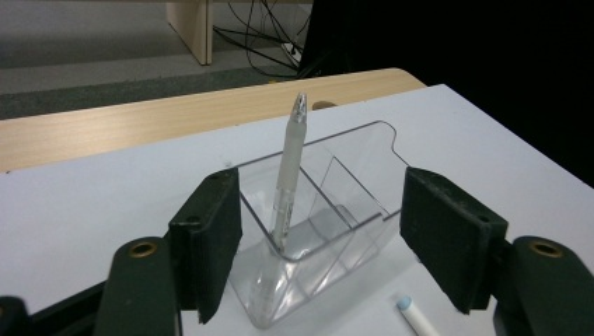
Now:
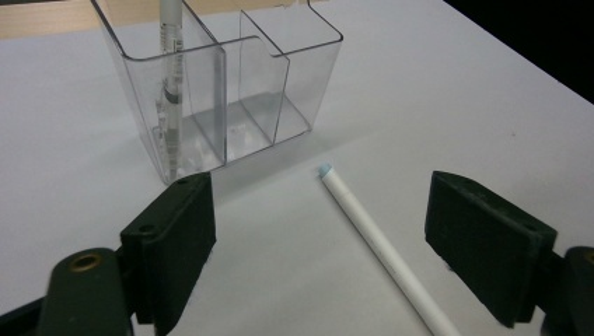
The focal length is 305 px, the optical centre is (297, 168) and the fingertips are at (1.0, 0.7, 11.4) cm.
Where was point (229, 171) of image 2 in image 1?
[313, 306]
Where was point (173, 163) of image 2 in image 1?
[266, 310]
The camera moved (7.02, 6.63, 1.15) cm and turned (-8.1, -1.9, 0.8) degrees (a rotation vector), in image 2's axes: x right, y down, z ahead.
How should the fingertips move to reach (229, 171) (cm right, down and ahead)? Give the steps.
Match in image 1: (313, 306)
Lens distortion: small
Corrected for the turn = (313, 306) rotated by (8.1, 1.9, -0.8) degrees = (324, 257)
Disparity in x = 324 - 229 = 95 px
Pixels from centre = 324 - 297 = 27 px
Depth = (focal length · move right - pixels from centre · move ahead) / disparity = (305 · 7.02 - 27 · 1.15) / 95 = (2141.1 - 31.05) / 95 = 2110.05 / 95 = 22.2 cm
Right of the camera = (x - centre x) · depth / focal length = (229 - 297) · 22.2 / 305 = -4.9 cm
Down from the camera = (y - centre y) · depth / focal length = (171 - 168) · 22.2 / 305 = 0.2 cm
From the fingertips = (right, down, depth) - fingertips = (-4.9, 0.2, 22.2) - (1.0, 0.7, 11.4) = (-5.9, -0.5, 10.8) cm
Between the fingers? no
